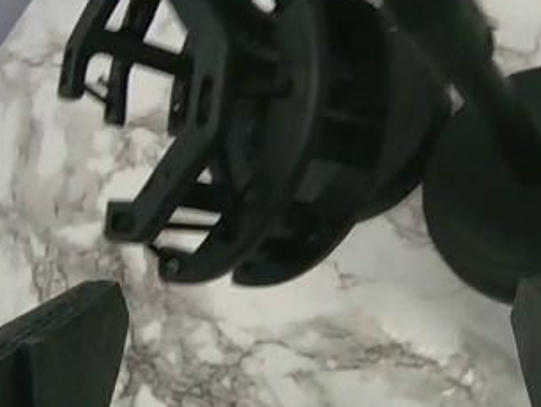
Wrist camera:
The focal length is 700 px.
viewer distance to point (15, 402) (inches): 4.1
point (287, 391) z-depth (inches): 13.0
point (246, 213) vs point (540, 202) closest: point (246, 213)
depth of point (186, 276) (inches): 7.0
range to point (540, 404) (inches): 5.0
spatial distance point (234, 158) to point (15, 402) (inches): 2.8
